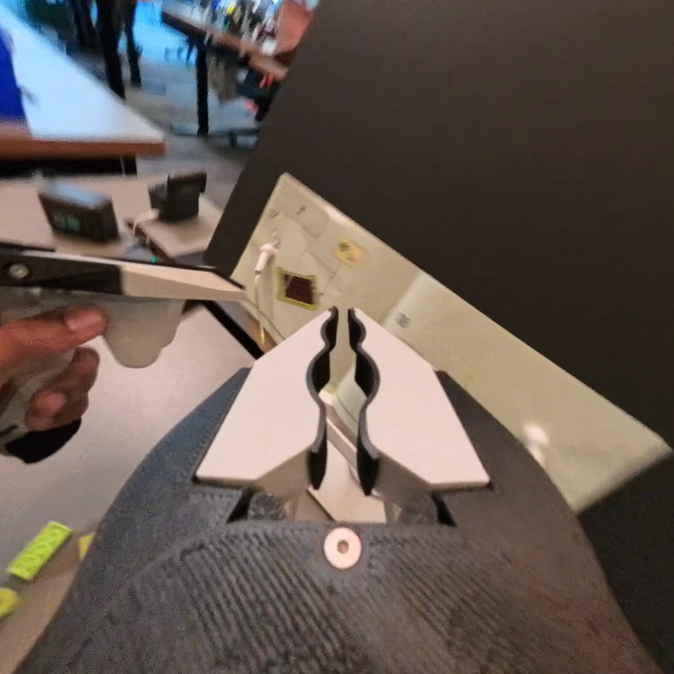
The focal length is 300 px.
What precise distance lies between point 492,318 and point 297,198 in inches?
6.27

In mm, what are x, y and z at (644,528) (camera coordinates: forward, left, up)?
(130, -136, -84)

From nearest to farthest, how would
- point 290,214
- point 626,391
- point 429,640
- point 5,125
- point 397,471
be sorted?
1. point 429,640
2. point 397,471
3. point 626,391
4. point 290,214
5. point 5,125

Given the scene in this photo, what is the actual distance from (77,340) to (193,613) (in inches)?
6.33

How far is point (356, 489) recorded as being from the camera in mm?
311

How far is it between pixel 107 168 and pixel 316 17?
2.136ft

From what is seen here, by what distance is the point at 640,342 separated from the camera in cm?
12.5

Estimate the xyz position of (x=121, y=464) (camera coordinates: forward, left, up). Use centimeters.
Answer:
(27.9, 19.4, -11.5)

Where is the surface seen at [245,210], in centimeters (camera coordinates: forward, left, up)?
(25.6, 7.5, 10.5)

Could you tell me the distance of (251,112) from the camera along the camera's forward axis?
146.60 inches

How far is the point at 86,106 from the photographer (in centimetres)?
65.4

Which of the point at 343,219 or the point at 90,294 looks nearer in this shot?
the point at 90,294

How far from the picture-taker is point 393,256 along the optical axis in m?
0.18

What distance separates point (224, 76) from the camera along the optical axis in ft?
8.88

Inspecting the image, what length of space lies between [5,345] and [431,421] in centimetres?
18.6

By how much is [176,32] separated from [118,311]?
3.12 m

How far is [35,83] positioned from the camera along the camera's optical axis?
0.66 metres

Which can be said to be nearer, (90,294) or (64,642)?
(64,642)

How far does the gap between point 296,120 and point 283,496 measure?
0.25 metres

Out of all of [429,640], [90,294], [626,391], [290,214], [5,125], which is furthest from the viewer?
[5,125]

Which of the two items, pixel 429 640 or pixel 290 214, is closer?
pixel 429 640

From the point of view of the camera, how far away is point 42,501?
248mm

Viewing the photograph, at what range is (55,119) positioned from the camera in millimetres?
576
